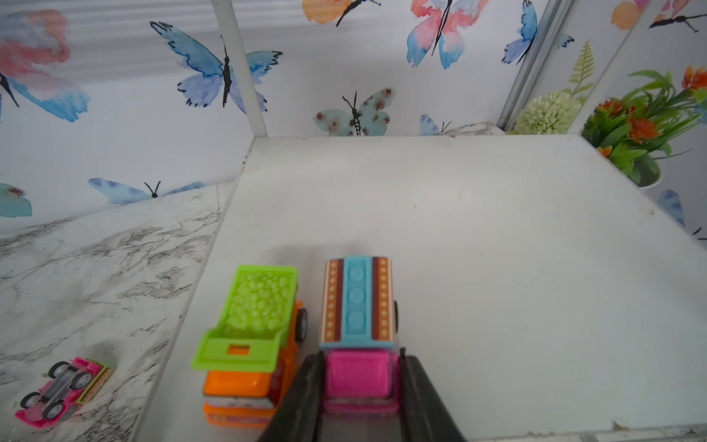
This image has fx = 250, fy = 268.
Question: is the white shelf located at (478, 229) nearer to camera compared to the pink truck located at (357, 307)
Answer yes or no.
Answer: no

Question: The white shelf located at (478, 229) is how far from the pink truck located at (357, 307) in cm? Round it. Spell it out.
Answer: ten centimetres

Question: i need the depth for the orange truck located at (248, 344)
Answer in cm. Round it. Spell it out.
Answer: eight centimetres

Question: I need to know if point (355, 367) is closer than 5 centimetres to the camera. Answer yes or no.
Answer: no

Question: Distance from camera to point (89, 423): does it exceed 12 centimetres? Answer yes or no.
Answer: yes

